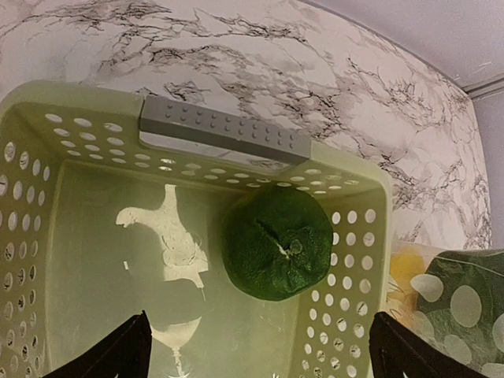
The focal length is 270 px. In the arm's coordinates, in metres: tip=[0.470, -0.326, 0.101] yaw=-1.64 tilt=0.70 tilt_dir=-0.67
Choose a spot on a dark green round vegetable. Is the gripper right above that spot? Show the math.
Dark green round vegetable: at (277, 232)
Going straight down, the gripper lands at: (203, 287)
Gap right in the image ≈ 0.028 m
Gap up in the image ≈ 0.038 m
Image right, in the arm's axes = (cos(yaw), sin(yaw)) = (cos(-1.64), sin(-1.64)) = (-0.069, -0.998)
Image up, in the arm's axes = (-sin(yaw), cos(yaw)) = (0.998, -0.069)
Move = gap right × image right + gap up × image up = 0.028 × (-0.069, -0.998) + 0.038 × (0.998, -0.069) = (0.036, -0.031) m
Goal = tip + move = (0.470, -0.326) + (0.036, -0.031) = (0.506, -0.357) m
Length of the move = √(0.036² + (-0.031)²) = 0.048 m
Lined up (within 0.02 m)? 0.048 ≥ 0.02, so no
